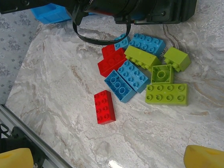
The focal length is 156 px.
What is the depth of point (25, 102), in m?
0.529
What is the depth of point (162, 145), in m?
0.247
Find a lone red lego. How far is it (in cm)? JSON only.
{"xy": [105, 106], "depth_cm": 30.4}
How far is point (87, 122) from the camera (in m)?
0.348
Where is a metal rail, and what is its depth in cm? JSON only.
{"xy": [55, 164], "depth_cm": 37.4}
